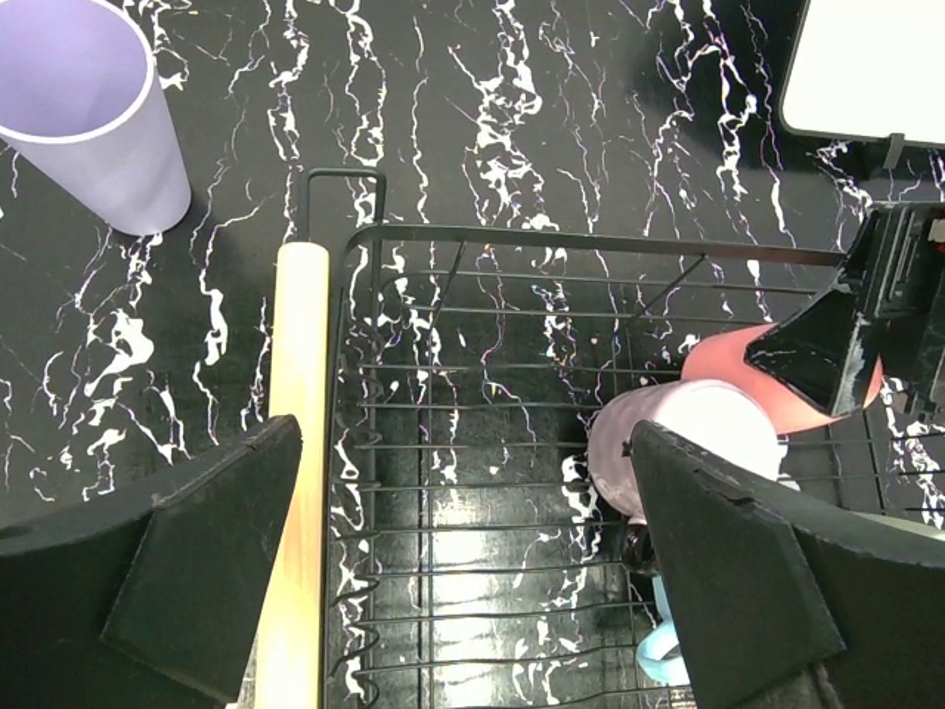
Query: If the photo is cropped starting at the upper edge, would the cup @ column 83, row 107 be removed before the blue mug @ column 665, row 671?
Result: yes
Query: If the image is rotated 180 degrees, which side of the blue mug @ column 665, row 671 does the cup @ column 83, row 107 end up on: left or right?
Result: right
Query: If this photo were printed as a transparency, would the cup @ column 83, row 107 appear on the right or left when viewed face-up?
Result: left
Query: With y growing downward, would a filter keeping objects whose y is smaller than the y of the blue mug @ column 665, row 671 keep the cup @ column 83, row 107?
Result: yes
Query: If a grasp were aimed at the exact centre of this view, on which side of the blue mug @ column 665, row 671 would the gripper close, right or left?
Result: left
